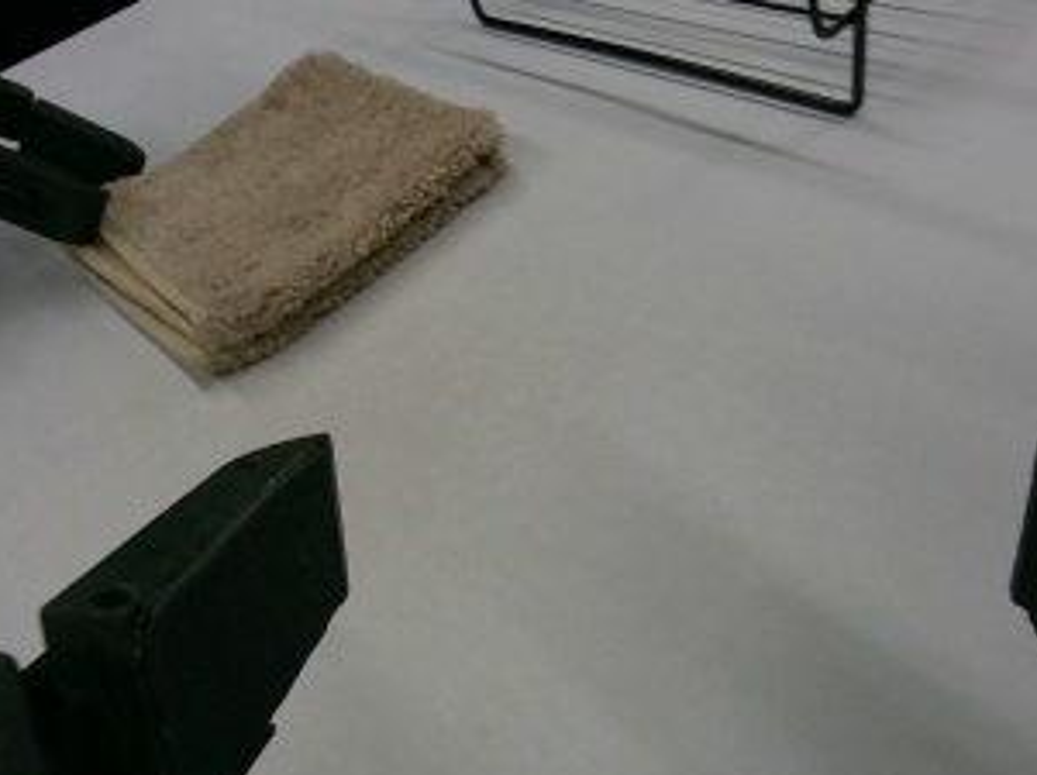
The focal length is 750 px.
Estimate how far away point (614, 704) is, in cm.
14.6
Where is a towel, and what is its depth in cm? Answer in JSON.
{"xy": [267, 222], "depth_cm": 25.2}
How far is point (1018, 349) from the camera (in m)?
0.176
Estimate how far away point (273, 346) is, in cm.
23.1
